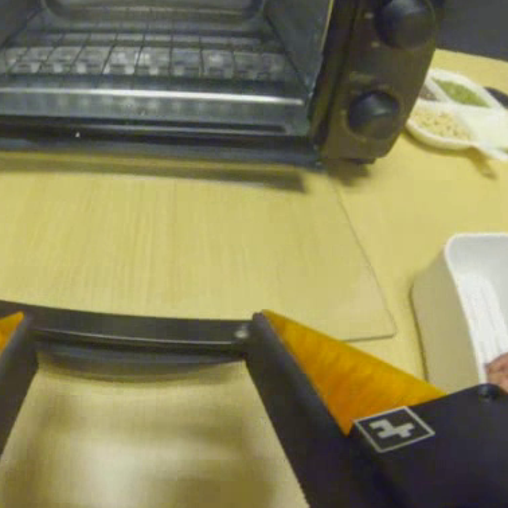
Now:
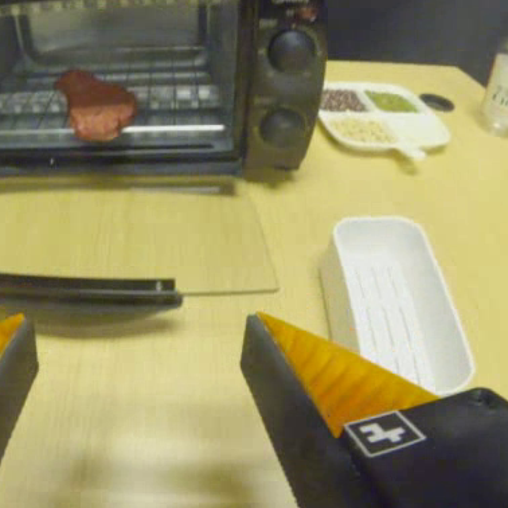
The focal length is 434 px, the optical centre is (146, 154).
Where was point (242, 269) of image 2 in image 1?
[323, 287]
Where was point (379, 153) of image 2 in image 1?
[457, 151]
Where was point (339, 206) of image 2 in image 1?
[421, 211]
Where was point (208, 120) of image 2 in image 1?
[270, 95]
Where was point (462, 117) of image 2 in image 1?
out of view
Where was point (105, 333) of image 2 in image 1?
[149, 379]
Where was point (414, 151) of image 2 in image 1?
[495, 151]
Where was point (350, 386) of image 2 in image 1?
on the gripper
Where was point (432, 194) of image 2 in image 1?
out of view
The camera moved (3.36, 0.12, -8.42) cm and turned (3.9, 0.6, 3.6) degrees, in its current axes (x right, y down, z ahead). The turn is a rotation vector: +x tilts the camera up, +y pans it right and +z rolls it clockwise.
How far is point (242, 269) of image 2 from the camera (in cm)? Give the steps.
Same point in image 1: (323, 287)
Lens distortion: too large to triangulate
Estimated depth ≈ 29.4 cm
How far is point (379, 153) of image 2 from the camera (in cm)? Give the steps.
Same point in image 1: (457, 151)
Lens distortion: too large to triangulate
Estimated depth ≈ 41.5 cm
